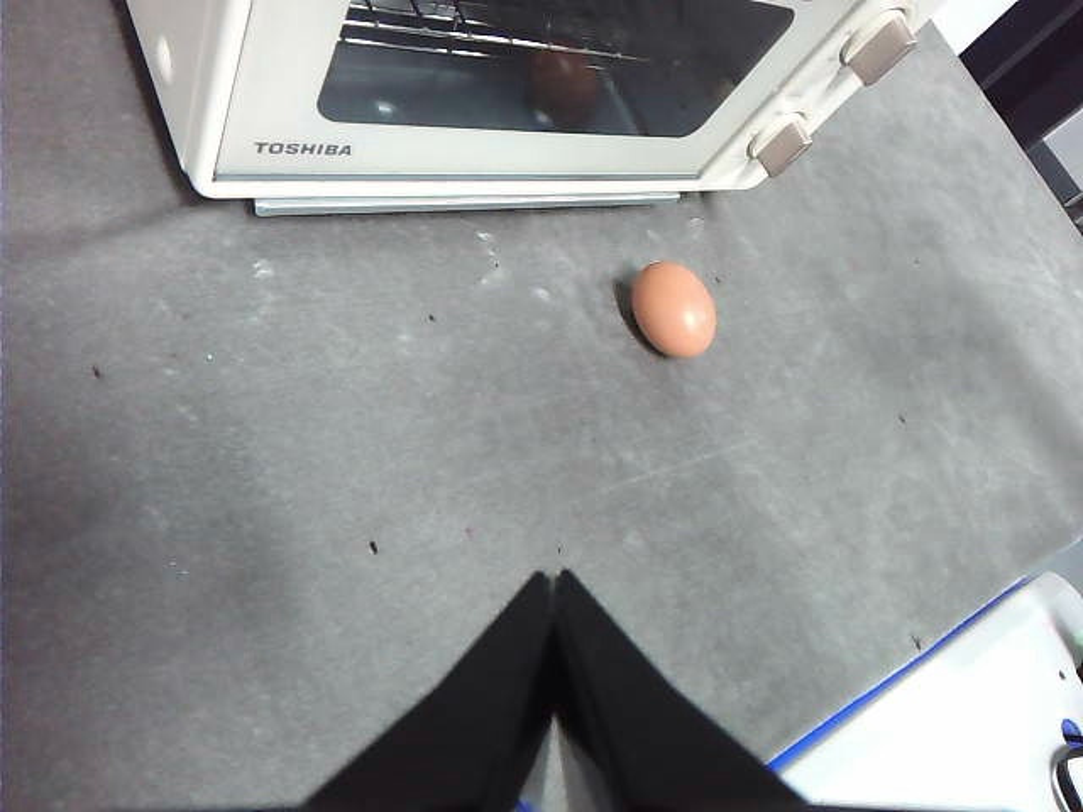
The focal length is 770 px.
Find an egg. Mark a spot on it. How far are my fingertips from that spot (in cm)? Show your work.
Where the fingertips would meet: at (560, 591), depth ~ 12.3 cm
Egg: at (674, 313), depth ~ 43.8 cm
Ahead = object depth - fingertip depth = 43.8 - 12.3 = 31.5 cm
Right of the fingertips ~ 6.8 cm
Down from the fingertips ~ -8.3 cm
Total distance = sqrt(ahead**2 + right**2 + down**2) = sqrt(31.5**2 + 6.8**2 + (-8.3)**2) = 33.3 cm
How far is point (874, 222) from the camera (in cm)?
66.2
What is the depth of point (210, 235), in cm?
34.7
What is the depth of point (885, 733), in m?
0.407
